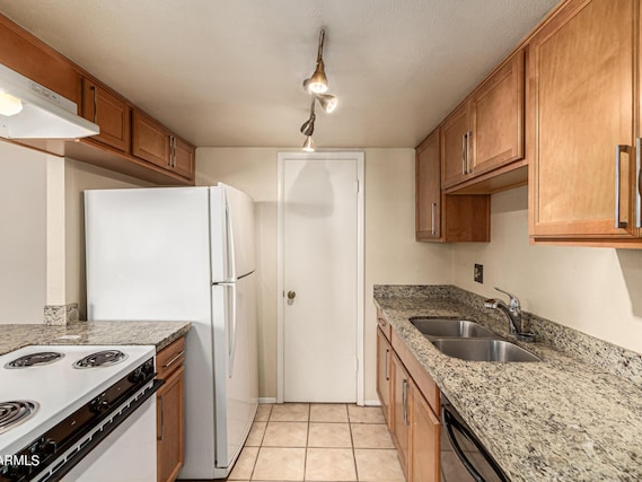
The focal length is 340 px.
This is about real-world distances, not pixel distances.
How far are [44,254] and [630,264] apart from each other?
3.49 meters

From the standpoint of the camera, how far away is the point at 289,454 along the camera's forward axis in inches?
91.4

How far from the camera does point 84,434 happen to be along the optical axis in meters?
1.12

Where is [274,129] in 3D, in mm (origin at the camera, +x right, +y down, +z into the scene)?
(-334, -809, 2471)

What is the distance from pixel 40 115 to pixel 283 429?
2.46 metres

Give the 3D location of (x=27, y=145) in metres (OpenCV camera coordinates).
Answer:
(-1.44, -0.47, 1.68)

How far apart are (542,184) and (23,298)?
3363 millimetres

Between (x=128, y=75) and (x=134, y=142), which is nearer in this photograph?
(x=128, y=75)

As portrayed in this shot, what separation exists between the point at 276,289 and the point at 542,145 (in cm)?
227

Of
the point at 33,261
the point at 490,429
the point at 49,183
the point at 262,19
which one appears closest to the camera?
the point at 490,429

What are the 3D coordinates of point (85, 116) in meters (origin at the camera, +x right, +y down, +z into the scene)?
(-1.13, -0.59, 1.64)

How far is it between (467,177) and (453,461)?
1374mm

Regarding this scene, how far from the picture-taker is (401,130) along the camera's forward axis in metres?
2.51

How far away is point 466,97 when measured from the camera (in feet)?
6.24

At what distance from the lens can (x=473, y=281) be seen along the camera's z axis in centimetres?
259

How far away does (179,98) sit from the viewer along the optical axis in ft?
6.36

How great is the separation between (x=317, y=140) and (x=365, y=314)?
60.9 inches

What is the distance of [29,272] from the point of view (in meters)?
2.54

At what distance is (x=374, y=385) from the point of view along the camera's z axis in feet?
9.93

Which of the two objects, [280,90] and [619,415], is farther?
[280,90]

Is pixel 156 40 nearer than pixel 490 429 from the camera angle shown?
No

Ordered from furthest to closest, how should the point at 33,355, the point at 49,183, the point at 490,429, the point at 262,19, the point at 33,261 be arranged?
the point at 33,261
the point at 49,183
the point at 33,355
the point at 262,19
the point at 490,429

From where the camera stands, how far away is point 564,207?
44.5 inches
